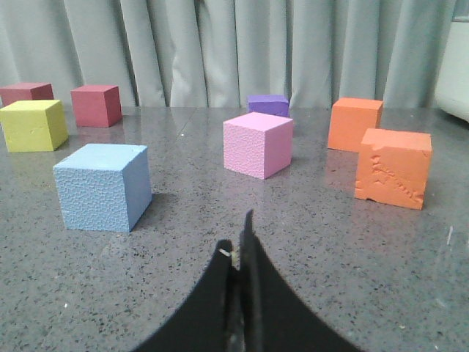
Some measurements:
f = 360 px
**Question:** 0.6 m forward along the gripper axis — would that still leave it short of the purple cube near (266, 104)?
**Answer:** no

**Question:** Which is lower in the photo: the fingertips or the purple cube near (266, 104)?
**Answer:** the fingertips

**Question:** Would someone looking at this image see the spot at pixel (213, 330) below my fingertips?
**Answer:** yes

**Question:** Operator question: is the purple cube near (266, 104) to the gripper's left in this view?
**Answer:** no

